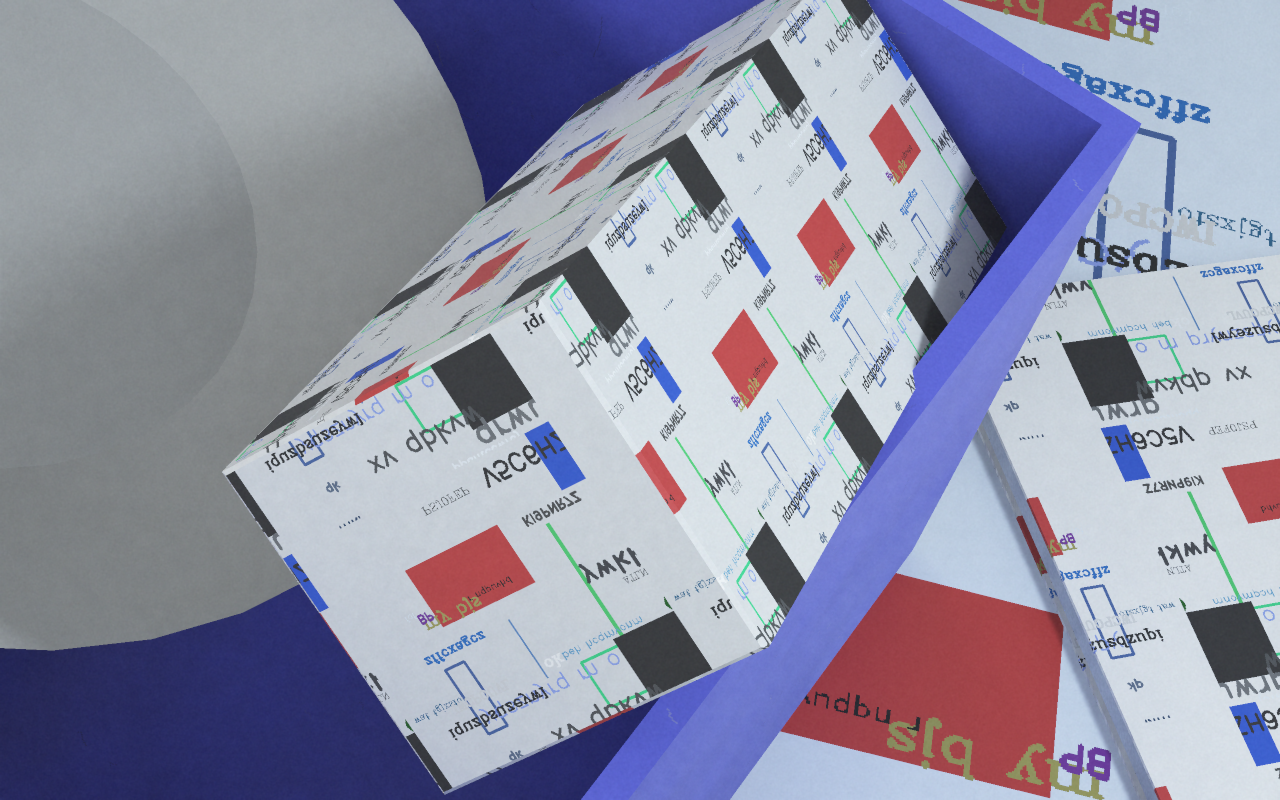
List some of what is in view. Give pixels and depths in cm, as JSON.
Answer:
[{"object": "box", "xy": [629, 389], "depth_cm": 52.4}]

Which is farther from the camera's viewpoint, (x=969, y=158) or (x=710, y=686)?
(x=969, y=158)

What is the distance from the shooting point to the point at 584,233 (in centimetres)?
54.6

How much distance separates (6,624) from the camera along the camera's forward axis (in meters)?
0.579

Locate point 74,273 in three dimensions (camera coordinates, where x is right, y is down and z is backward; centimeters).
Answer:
(-11.5, -2.6, -64.4)

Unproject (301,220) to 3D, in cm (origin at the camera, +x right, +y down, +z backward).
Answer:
(-7.2, -3.8, -67.0)

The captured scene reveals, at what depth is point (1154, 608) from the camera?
802 millimetres

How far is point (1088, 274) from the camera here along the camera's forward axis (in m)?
0.876

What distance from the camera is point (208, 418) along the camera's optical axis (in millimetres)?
636

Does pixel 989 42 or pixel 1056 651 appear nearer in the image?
pixel 989 42

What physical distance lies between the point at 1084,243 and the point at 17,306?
353 mm

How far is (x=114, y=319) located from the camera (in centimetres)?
64.2

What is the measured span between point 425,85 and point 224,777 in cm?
16.6

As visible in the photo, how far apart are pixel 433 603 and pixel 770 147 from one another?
0.124m

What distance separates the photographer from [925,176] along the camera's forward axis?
0.668 metres

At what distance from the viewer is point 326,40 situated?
0.690 metres

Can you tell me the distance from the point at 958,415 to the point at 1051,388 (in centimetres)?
14.9

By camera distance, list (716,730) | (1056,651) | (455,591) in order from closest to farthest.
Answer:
(455,591), (716,730), (1056,651)
